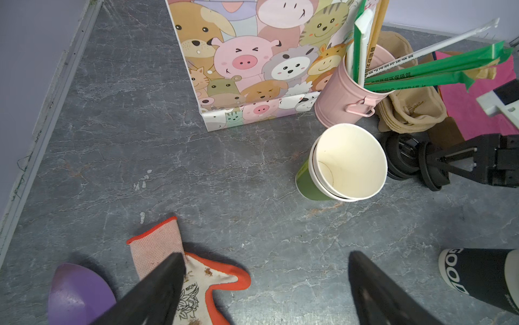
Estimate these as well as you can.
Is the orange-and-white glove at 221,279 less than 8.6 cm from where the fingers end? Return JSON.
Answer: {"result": false}
